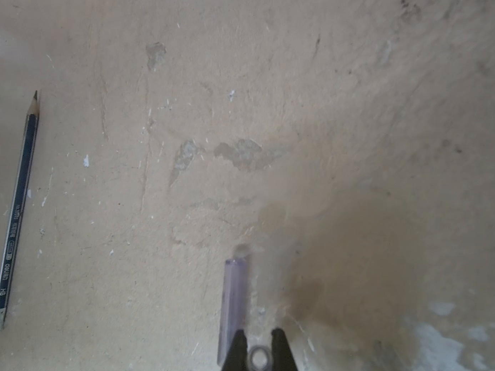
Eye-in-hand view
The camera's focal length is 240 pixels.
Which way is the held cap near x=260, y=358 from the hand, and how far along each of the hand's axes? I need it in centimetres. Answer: right: 0.2 cm, down: 2.5 cm and forward: 1.1 cm
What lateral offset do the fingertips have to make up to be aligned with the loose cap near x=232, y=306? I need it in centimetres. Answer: left: 1.2 cm
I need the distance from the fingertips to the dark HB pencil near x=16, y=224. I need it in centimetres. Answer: ~22.7 cm
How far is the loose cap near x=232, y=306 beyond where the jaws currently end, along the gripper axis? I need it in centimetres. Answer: ~2.6 cm
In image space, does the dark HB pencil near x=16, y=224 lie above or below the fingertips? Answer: above
